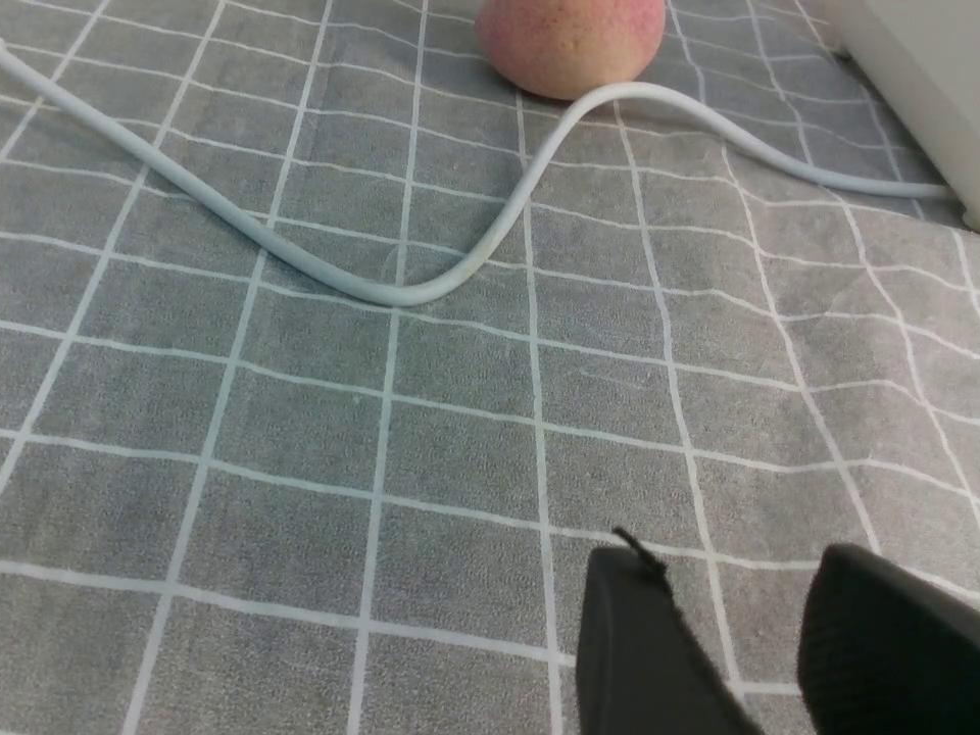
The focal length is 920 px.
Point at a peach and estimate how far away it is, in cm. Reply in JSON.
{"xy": [566, 47], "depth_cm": 38.9}
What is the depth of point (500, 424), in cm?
27.9
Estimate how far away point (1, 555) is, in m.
0.217
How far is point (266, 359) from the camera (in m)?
0.277
